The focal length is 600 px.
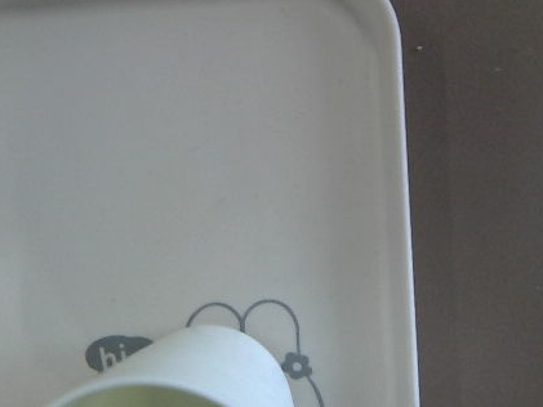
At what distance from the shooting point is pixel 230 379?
0.179 meters

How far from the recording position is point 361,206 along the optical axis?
8.44 inches

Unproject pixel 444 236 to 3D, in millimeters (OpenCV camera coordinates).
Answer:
(61, 11, 215)

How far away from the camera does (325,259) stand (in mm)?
216

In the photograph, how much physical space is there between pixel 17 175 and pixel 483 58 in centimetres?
17.5

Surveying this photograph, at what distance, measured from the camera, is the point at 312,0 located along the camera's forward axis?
0.687 ft

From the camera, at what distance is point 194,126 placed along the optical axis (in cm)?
21.6

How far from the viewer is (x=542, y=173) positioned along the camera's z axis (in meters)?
0.212

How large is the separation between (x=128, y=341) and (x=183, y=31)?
11.6 centimetres

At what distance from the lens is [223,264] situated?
8.58 inches

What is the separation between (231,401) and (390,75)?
0.389ft

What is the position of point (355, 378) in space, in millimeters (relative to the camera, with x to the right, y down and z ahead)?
(30, 62, 218)

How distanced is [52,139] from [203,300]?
0.269ft

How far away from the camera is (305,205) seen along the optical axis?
215 mm

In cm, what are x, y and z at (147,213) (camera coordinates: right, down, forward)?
(-4.6, 0.4, 21.8)

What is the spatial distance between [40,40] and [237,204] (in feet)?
0.315

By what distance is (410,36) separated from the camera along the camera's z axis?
211 millimetres

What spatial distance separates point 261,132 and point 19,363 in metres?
0.126
